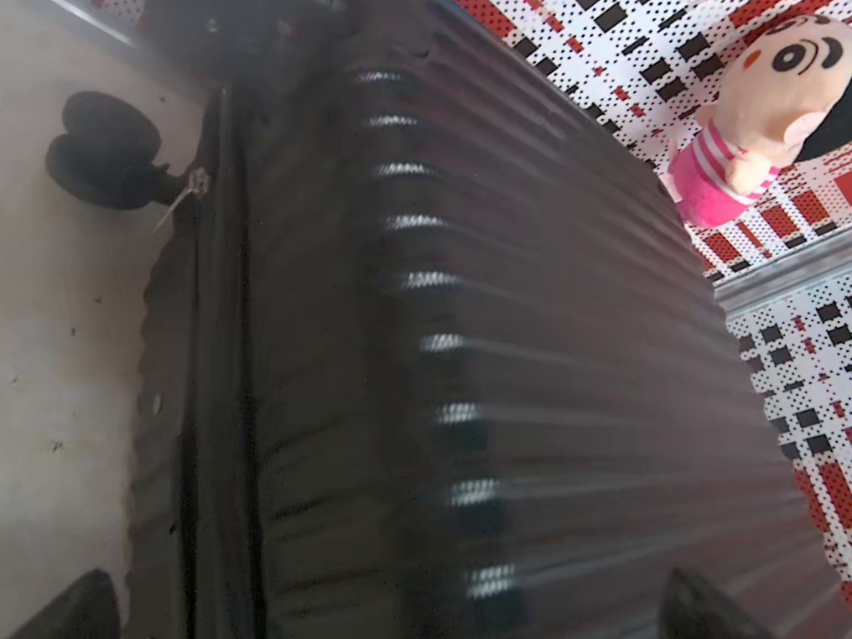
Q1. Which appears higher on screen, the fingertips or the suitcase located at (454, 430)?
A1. the suitcase located at (454, 430)

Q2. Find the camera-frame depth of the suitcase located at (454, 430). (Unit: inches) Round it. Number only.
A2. 6

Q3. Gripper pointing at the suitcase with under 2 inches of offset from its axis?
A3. yep

